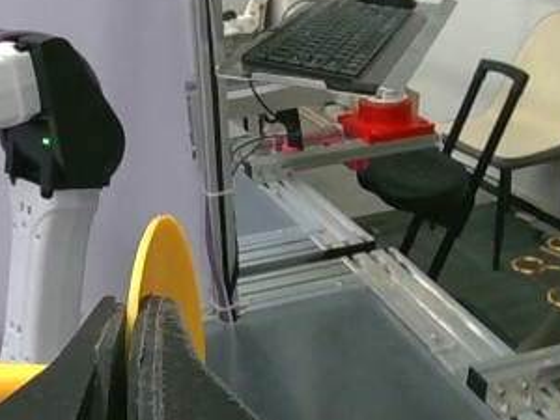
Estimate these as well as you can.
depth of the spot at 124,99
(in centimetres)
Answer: 85.6 cm
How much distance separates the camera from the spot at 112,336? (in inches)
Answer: 4.5 in
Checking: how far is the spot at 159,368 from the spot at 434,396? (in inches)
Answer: 32.0 in
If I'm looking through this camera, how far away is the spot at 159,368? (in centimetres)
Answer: 10.0 cm
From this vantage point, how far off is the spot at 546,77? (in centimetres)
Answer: 283.6 cm
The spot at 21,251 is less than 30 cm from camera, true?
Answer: No
